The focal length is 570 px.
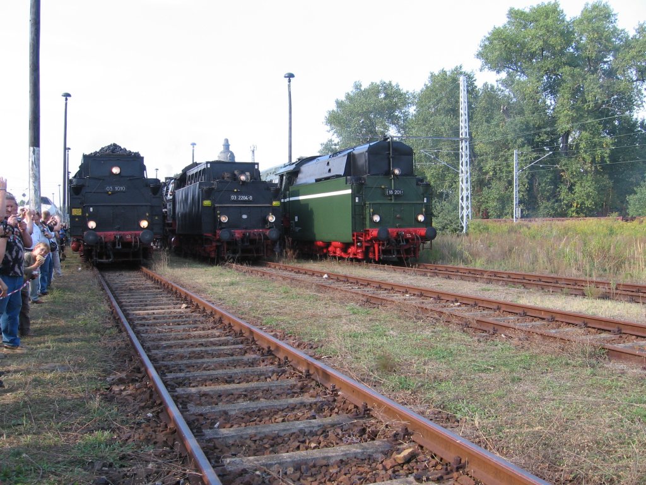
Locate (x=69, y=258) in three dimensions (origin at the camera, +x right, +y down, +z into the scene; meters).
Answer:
(-10.52, 0.67, 23.80)

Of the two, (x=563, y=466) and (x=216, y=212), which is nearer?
(x=563, y=466)

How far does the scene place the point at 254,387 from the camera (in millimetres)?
5340

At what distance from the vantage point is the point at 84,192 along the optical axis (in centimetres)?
1744

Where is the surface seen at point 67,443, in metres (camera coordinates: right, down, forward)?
(-1.84, 1.45, 4.12)

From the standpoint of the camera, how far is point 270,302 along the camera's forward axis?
1045 cm

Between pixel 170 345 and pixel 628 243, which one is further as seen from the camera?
pixel 628 243

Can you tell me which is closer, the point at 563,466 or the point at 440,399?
the point at 563,466

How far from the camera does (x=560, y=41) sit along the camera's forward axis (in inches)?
1822

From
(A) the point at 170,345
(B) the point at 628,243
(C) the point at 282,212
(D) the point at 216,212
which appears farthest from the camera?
(C) the point at 282,212

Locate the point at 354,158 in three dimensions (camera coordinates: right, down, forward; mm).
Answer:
(932, -2494, 17094)

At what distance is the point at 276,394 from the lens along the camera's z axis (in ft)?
16.8

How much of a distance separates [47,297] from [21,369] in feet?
18.9

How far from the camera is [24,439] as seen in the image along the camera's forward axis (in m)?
4.20

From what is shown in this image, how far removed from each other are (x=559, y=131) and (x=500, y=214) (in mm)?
8015

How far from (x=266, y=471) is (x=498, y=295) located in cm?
815

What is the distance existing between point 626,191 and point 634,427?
49.3 m

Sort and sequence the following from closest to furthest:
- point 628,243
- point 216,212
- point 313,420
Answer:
point 313,420, point 628,243, point 216,212

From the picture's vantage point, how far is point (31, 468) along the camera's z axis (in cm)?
372

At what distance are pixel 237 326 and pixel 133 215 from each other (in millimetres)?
11214

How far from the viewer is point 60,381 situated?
564 cm

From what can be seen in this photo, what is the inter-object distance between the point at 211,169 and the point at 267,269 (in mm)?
4466

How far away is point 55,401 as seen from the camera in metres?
5.05
